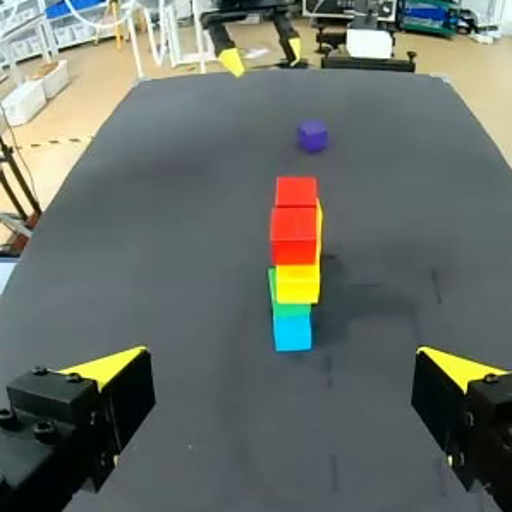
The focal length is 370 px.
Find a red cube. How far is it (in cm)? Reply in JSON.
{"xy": [294, 225], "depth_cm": 24.2}
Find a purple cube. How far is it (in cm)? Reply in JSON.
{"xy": [310, 131], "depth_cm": 48.6}
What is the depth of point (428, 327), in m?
0.311
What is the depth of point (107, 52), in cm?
322.2
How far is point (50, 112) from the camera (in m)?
2.330
